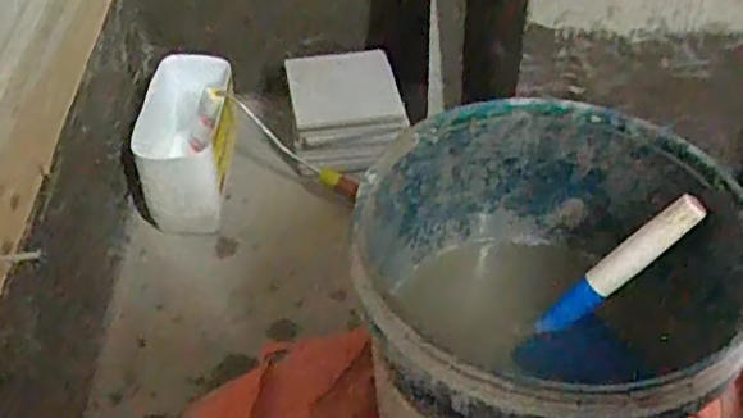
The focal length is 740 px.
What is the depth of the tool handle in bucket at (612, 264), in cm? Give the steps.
Endpoints: (538, 333), (698, 199)
True span ≈ 18.6 cm
Span in pixels = √((698 - 538)² + (333 - 199)²) = 209 px
Distance from the camera = focal length · true span / span in pixels = 740 · 18.6 / 209 = 65.9 cm
